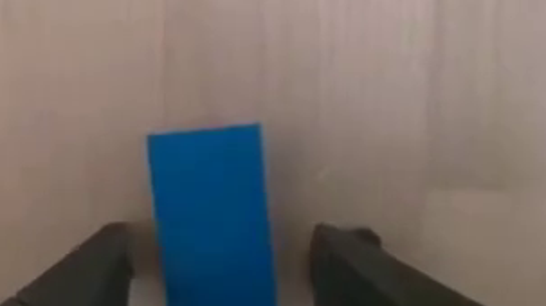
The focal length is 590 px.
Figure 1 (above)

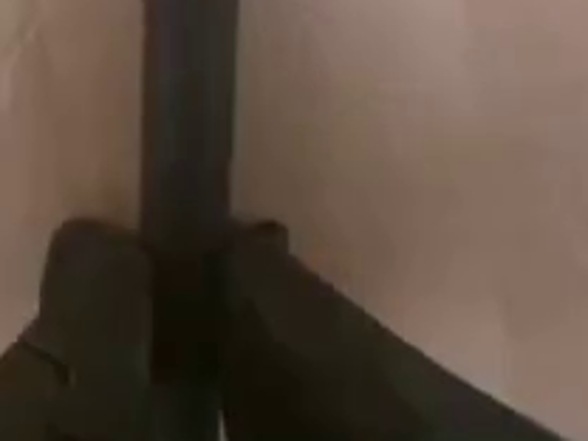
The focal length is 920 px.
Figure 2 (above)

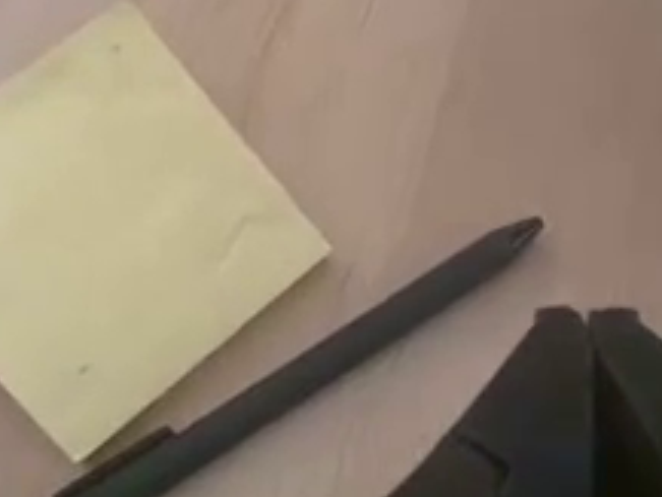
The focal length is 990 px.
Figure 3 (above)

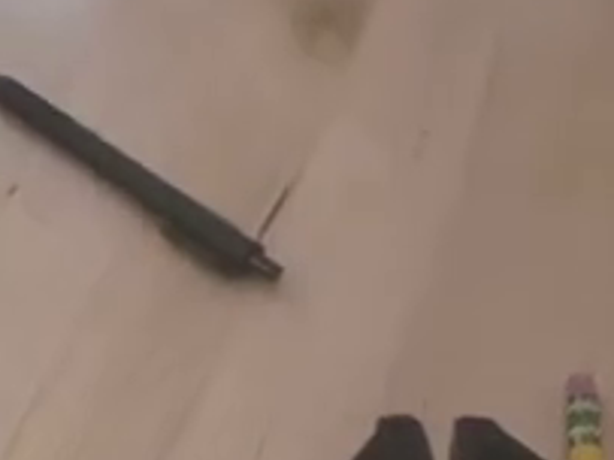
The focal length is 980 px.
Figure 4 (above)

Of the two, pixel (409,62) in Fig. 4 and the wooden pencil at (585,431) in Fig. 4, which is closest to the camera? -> wooden pencil at (585,431) in Fig. 4
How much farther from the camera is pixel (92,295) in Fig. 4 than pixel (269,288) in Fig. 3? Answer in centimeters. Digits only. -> 4.9
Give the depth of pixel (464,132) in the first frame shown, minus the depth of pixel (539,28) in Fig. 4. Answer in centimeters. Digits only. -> -24.9
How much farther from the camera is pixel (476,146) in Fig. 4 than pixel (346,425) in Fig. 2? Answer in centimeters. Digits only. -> 24.4
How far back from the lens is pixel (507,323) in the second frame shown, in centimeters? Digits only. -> 10.2
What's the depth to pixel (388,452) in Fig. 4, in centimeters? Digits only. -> 9.5
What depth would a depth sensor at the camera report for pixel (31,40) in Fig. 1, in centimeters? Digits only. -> 8.9
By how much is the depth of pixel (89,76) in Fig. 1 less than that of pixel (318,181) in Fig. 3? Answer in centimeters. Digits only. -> 17.6
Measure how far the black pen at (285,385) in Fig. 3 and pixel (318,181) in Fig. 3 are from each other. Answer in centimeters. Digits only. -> 5.7
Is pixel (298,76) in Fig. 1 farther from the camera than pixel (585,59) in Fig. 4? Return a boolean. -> False
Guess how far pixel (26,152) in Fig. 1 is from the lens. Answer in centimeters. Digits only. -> 9.1
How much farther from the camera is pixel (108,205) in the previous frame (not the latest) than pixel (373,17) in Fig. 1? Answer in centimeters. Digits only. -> 14.5
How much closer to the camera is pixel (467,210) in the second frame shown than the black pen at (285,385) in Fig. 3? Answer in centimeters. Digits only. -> 14.4
